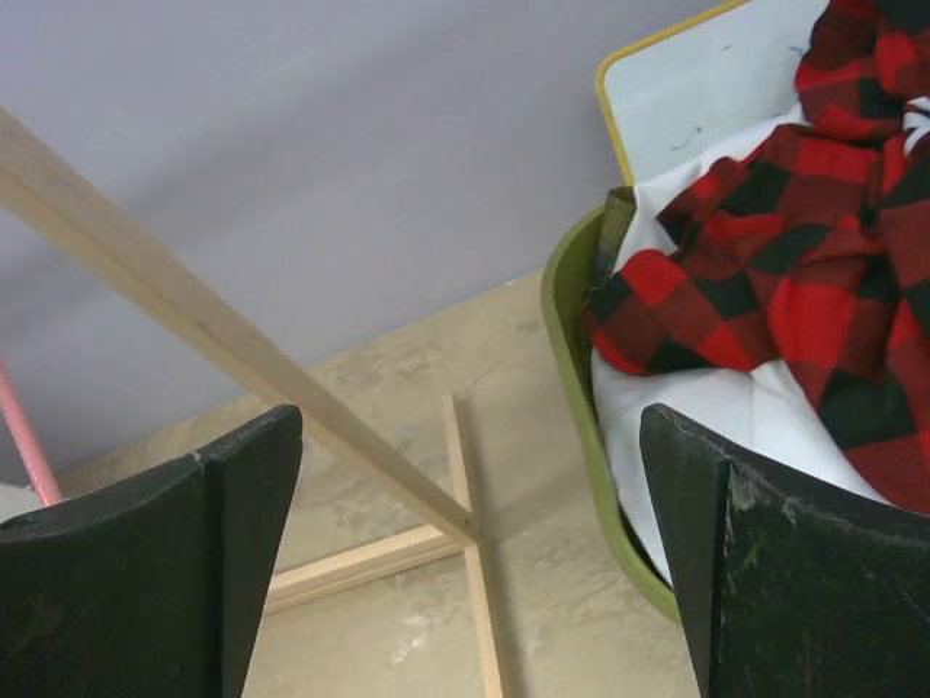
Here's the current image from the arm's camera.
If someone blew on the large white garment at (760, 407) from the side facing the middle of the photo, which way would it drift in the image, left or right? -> right
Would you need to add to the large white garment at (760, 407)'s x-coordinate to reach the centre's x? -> no
